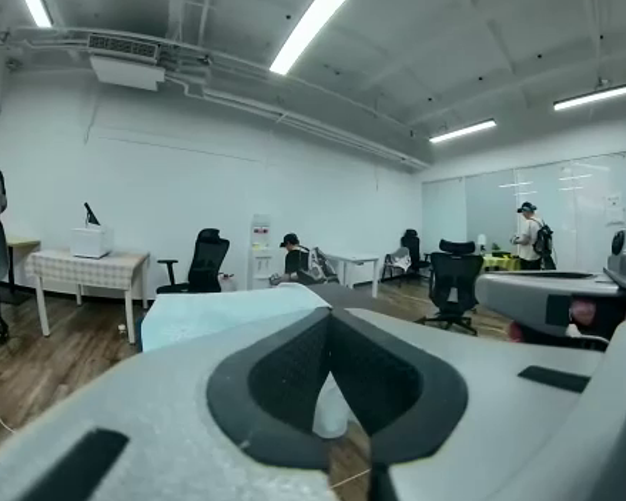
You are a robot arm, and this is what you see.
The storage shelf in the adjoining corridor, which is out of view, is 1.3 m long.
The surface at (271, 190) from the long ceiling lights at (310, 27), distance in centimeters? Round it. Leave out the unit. 203
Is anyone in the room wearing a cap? Yes, someone is
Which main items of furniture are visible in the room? The room contains several tables and several black office chairs.
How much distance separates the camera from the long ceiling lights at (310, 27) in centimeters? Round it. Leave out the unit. 108
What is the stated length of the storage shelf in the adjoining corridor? The storage shelf is stated to be 1.3 m long.
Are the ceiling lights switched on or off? Switched on
